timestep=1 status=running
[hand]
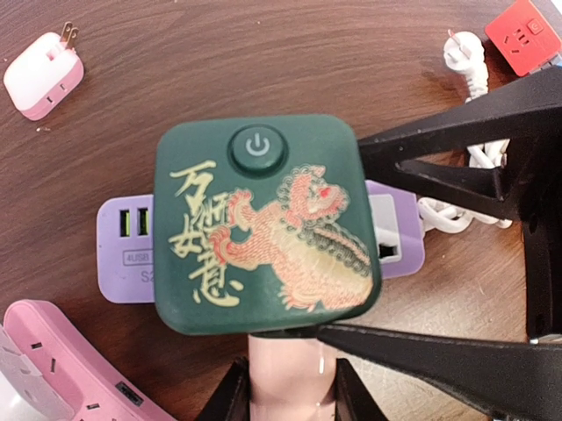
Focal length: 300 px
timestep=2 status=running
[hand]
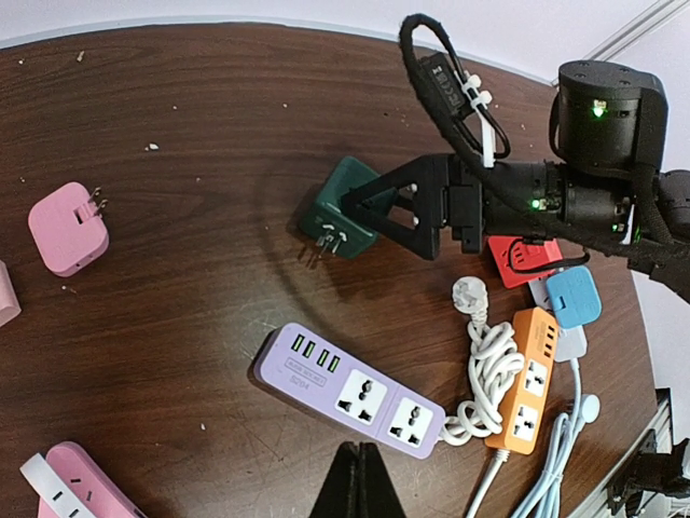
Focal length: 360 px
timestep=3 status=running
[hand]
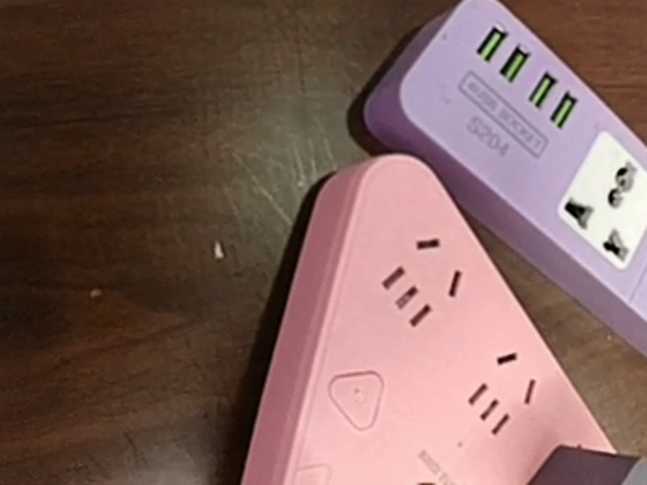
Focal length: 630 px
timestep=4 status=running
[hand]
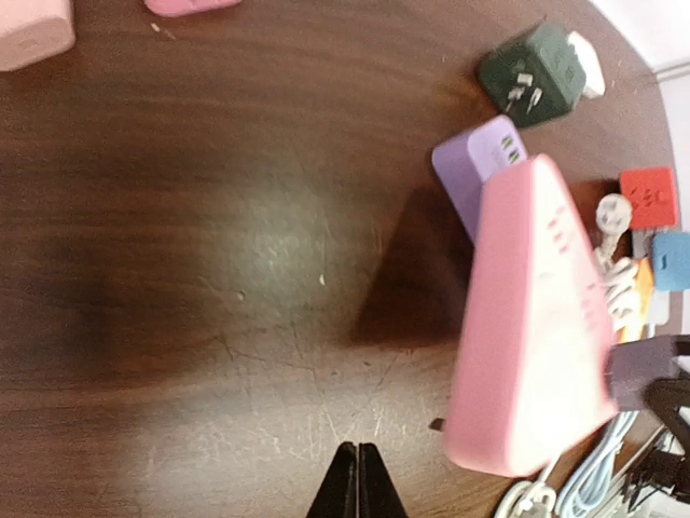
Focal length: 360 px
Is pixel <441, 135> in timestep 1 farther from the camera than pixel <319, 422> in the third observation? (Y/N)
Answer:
N
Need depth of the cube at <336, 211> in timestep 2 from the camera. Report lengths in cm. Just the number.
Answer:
26.6
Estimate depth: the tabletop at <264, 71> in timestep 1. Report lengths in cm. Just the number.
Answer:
17.8
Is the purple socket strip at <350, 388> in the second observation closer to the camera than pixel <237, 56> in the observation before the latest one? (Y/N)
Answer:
N
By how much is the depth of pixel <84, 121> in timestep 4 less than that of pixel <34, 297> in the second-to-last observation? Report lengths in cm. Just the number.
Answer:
5.2
